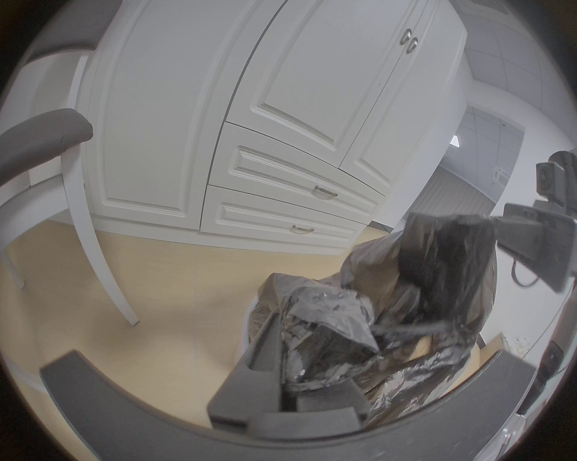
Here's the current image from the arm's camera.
Prompt: What's the distance to pixel (228, 221) from the camera position, in mm? A rough figure will do.
Response: It's roughly 525 mm from the lens.

Prompt: Can you estimate how far pixel (259, 242) is from pixel (322, 265), in mm? A rough figure will do.
Response: They're about 368 mm apart.

Prompt: Please tell me whether pixel (172, 141) or pixel (315, 122) is farther from the camera.
Response: I think pixel (315, 122).

Prompt: what is the distance from camera to pixel (259, 242) minus the distance to pixel (157, 144)
Use mm. A rough figure will do.
Response: Around 351 mm, I think.

